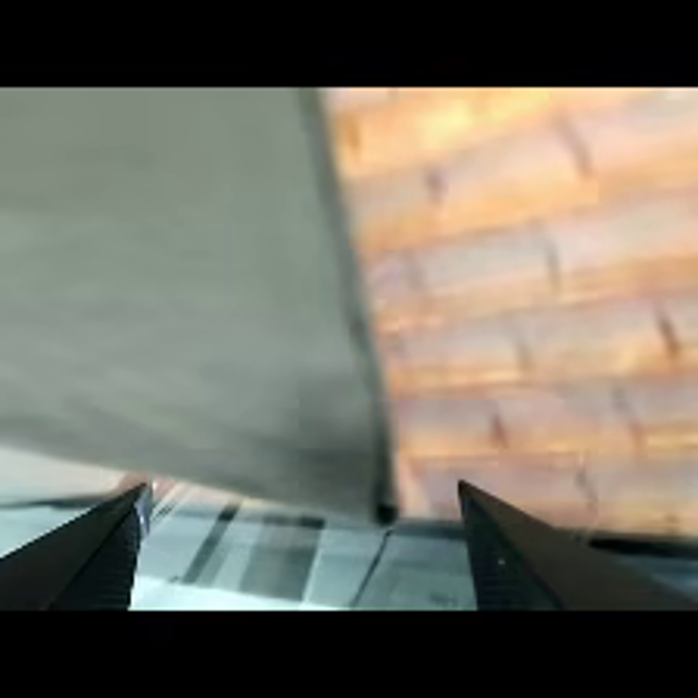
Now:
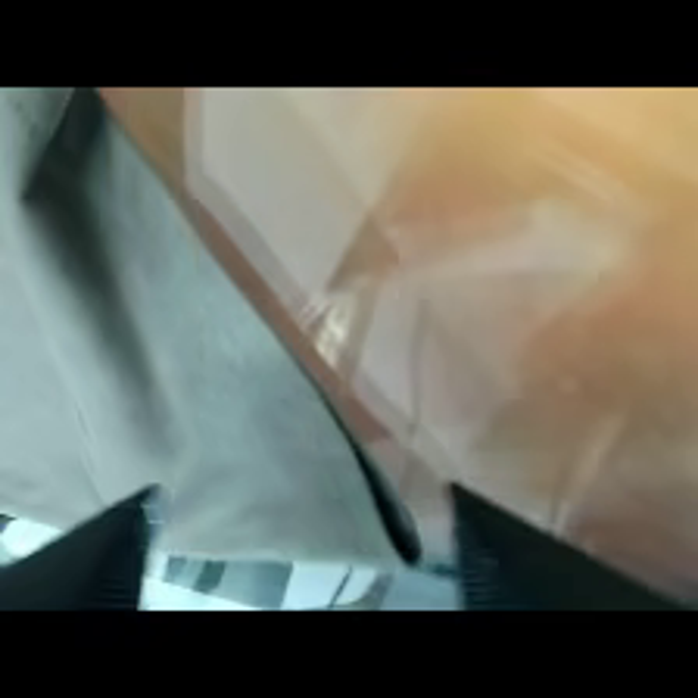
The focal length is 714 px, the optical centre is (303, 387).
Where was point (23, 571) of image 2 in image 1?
on the gripper
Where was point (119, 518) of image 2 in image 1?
on the gripper
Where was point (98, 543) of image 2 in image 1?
on the gripper
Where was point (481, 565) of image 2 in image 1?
on the gripper
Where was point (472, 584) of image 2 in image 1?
on the gripper
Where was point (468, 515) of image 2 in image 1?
on the gripper
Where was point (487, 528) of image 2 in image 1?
on the gripper
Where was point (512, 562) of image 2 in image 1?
on the gripper
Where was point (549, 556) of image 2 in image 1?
on the gripper
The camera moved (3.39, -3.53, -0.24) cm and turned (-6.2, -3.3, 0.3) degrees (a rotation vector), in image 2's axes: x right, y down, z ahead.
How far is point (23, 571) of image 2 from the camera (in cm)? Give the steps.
Match in image 1: it moves with the camera, so can't triangulate
Depth by eye ≈ 14.1 cm
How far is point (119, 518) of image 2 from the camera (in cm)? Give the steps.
Match in image 1: it moves with the camera, so can't triangulate
Depth by eye ≈ 17.0 cm
